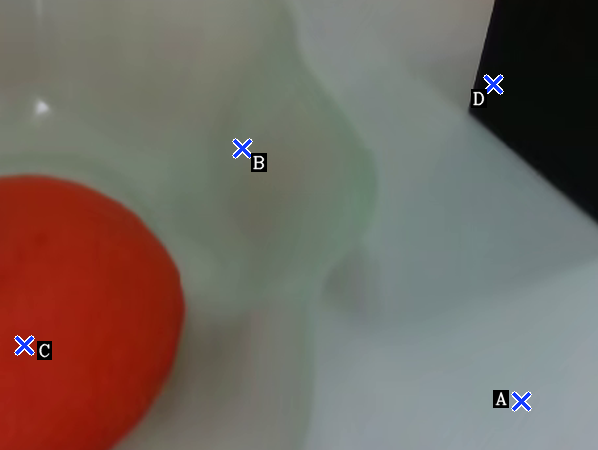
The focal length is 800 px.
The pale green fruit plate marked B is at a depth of twenty-six centimetres.
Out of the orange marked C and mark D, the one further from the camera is mark D.
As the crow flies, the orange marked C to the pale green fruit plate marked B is ten centimetres.
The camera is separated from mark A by twenty-three centimetres.
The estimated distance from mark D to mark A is ten centimetres.
